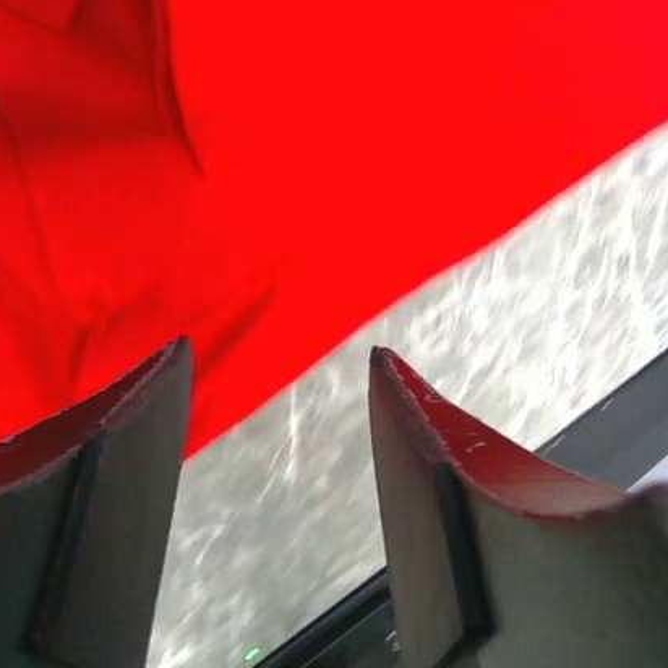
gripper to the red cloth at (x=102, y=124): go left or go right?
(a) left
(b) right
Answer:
a
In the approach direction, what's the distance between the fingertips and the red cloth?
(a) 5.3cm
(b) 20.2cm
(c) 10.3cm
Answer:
c
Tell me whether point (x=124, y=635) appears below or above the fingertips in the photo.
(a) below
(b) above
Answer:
a
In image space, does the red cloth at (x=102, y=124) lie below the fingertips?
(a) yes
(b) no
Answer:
b
